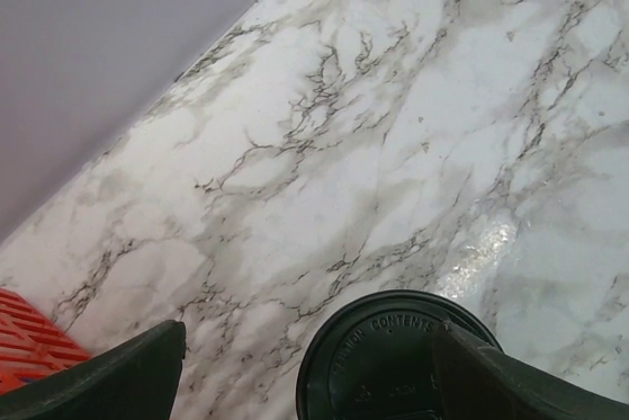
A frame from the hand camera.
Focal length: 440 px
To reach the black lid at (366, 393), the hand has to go right.
